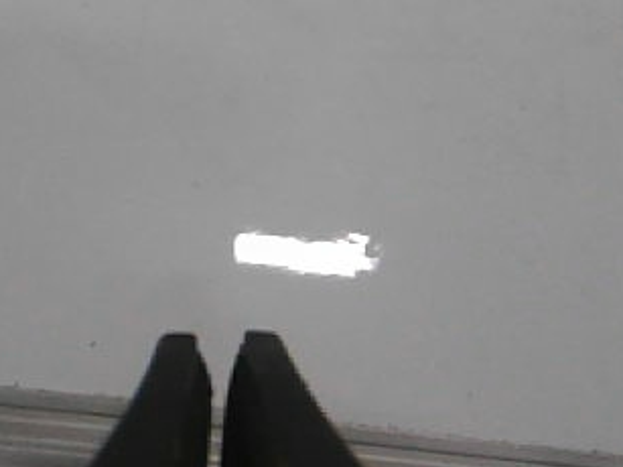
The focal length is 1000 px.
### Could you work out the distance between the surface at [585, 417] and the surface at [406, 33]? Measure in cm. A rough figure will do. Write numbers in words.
Seven centimetres

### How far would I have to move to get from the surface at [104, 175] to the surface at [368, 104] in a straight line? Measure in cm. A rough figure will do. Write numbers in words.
Five centimetres

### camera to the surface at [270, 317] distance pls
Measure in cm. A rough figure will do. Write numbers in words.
Seventeen centimetres

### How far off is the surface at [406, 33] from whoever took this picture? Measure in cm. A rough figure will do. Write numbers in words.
Seventeen centimetres

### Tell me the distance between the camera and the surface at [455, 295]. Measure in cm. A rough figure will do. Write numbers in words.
Eighteen centimetres

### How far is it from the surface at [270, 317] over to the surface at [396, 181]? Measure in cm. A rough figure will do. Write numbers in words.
Three centimetres

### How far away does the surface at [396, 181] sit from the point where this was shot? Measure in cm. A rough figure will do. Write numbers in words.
Seventeen centimetres

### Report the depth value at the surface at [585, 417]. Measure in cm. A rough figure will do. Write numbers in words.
Eighteen centimetres

